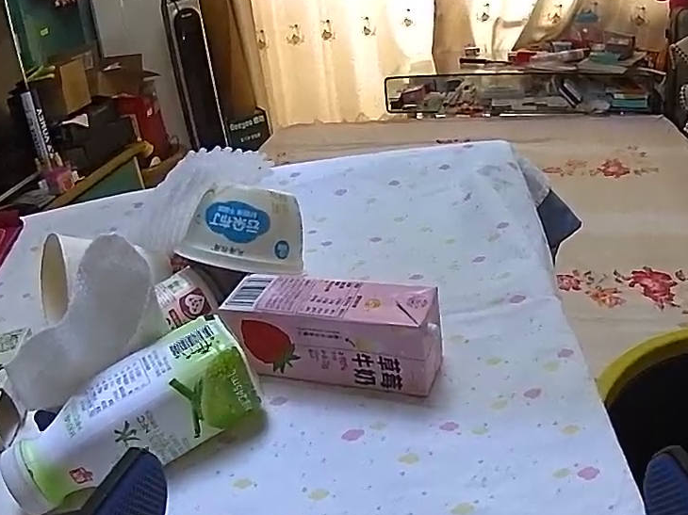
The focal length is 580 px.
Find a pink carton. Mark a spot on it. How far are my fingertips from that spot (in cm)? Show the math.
Where the fingertips would meet: at (408, 453), depth ≈ 12.9 cm
Pink carton: at (343, 333), depth ≈ 30.0 cm
Forward = object depth - fingertip depth = 30.0 - 12.9 = 17.1 cm
Right of the fingertips ≈ -3.2 cm
Down from the fingertips ≈ -1.6 cm
Total distance = √(forward² + right² + down²) = √(17.1² + (-3.2)² + (-1.6)²) = 17.5 cm
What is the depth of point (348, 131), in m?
2.588
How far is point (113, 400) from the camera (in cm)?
25.5
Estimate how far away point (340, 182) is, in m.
0.526
